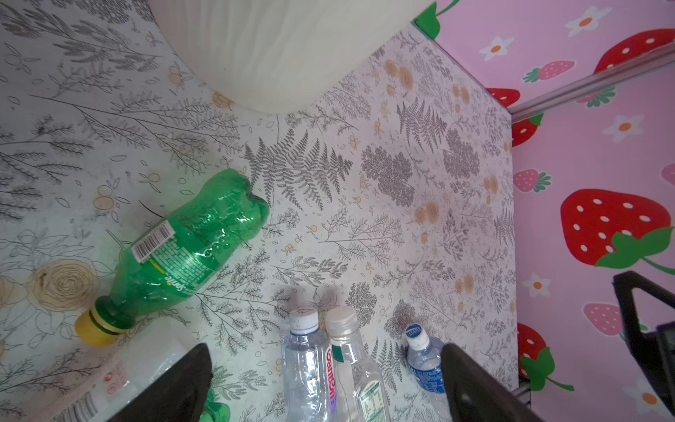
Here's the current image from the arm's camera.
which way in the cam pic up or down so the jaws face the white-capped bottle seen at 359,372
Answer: Down
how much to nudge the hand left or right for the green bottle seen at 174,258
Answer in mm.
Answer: Left 114 millimetres
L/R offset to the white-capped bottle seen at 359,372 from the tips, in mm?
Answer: Right 39 millimetres
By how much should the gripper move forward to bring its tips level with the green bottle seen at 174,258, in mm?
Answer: ~88 millimetres
